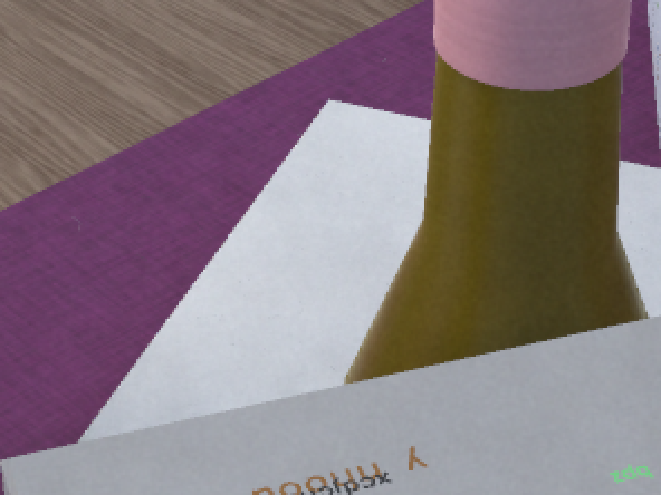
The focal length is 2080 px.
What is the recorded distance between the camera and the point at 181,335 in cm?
55.6

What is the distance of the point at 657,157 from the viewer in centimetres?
67.5

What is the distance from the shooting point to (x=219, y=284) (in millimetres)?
574

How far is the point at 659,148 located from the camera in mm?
679

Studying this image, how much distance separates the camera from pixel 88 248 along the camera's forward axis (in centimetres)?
63.7

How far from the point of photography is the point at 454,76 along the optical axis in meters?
0.318

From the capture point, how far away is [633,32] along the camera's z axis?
737mm
